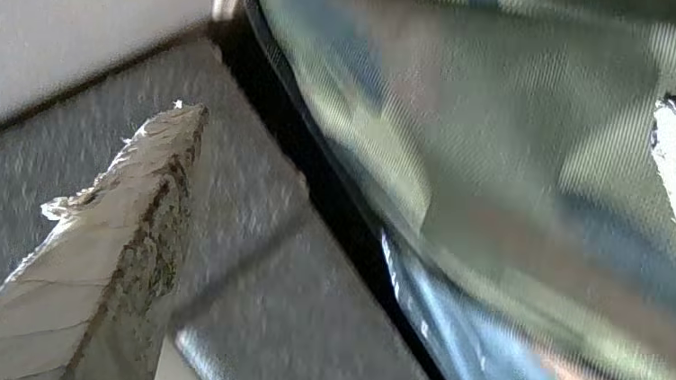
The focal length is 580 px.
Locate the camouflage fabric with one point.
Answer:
[527,133]

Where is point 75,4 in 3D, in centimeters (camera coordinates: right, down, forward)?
(-21.8, -15.5, 49.4)

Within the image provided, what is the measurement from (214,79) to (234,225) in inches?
6.70

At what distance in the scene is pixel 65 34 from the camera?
539mm

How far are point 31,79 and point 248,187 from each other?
0.24m

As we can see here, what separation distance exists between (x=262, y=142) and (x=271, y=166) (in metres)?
0.03

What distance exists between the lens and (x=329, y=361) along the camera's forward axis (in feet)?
2.37

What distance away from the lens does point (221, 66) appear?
0.68 metres

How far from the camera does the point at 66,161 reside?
0.62 m

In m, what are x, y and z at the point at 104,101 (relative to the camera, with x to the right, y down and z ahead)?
(-0.250, -0.095, 0.641)

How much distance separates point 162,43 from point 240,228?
0.23 meters

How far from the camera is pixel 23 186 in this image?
61.1 cm

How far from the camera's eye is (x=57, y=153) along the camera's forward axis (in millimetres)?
623

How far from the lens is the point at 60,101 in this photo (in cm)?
63.7

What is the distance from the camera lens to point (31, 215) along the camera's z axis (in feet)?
2.00
